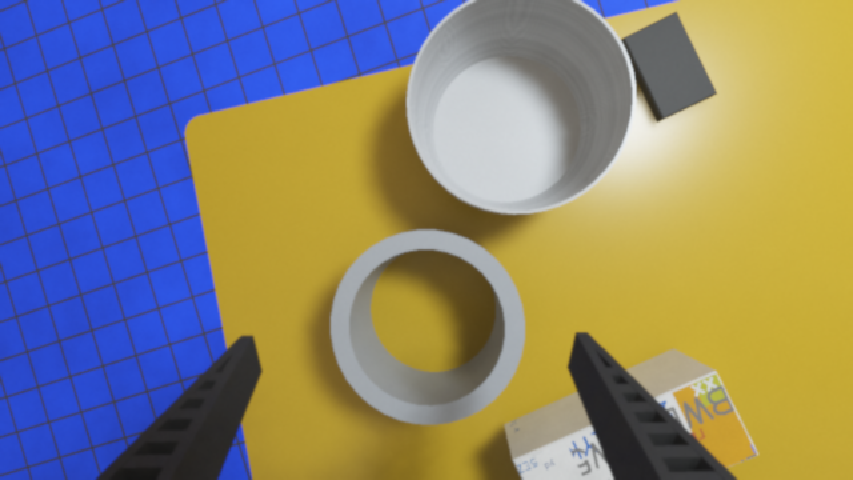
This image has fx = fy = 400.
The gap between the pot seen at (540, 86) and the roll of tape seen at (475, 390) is 16 millimeters.
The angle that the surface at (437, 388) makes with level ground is 90°.
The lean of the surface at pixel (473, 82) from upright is 90°.
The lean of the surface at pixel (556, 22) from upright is 6°.
